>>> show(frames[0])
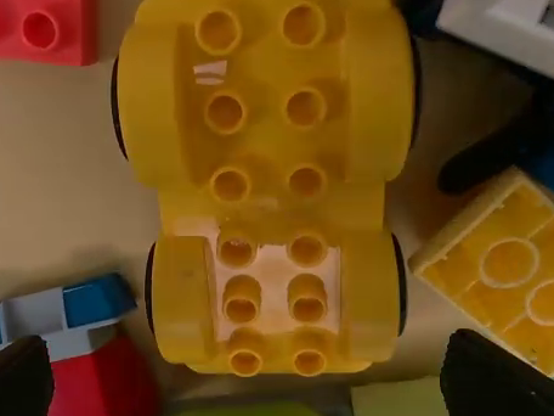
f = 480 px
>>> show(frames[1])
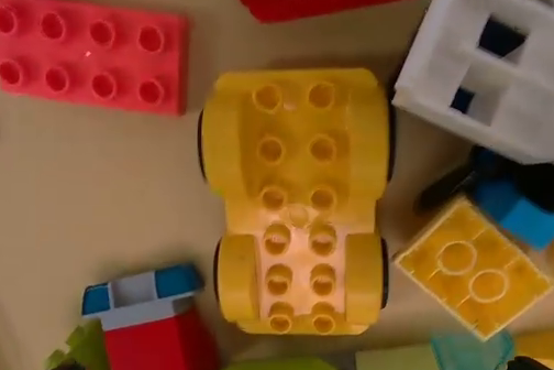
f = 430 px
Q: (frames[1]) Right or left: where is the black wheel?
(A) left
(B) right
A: B
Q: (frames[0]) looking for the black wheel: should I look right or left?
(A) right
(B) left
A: B
